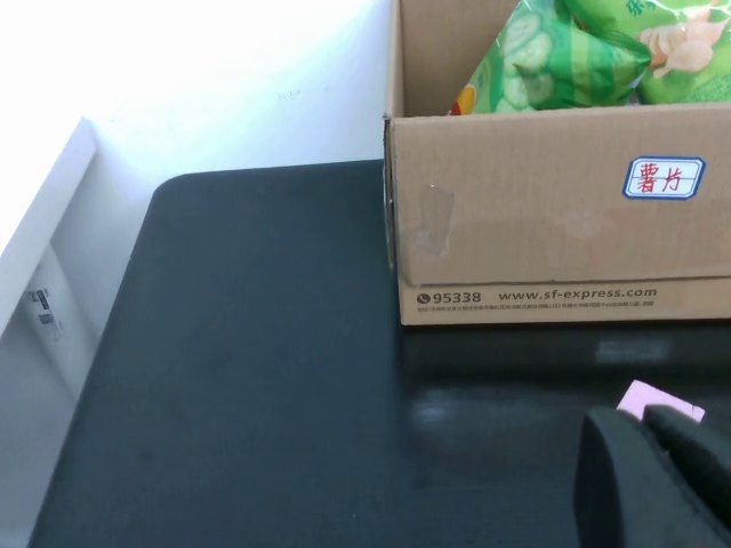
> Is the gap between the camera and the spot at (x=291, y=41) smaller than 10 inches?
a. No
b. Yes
a. No
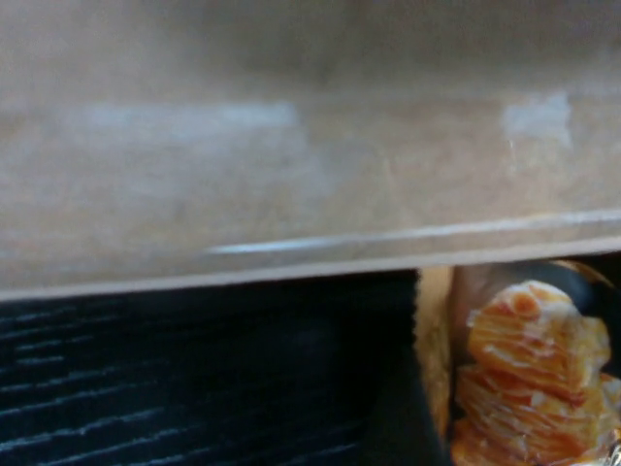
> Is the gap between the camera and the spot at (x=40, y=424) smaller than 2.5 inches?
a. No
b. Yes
a. No
